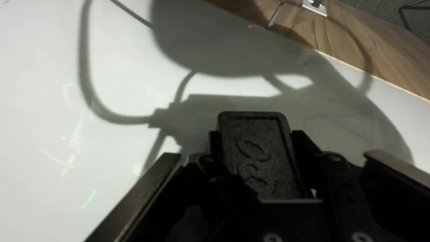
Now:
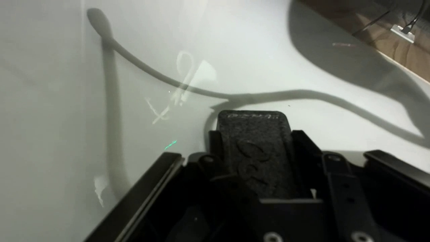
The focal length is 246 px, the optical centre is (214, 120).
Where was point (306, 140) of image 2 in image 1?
on the gripper
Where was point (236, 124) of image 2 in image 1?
moved
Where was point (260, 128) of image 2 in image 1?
moved
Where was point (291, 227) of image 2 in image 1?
on the gripper
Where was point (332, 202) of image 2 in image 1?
on the gripper
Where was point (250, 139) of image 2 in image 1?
moved
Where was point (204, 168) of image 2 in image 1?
on the gripper
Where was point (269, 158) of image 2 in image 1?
moved
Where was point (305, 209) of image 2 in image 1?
on the gripper
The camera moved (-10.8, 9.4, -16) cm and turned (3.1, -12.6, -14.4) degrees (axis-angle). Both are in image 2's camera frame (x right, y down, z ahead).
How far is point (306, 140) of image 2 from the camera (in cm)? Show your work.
Same point in image 1: it moves with the camera, so can't triangulate
Depth ≈ 14.9 cm
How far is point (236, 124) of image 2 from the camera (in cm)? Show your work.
Same point in image 1: it moved, so can't triangulate
Depth ≈ 16.4 cm
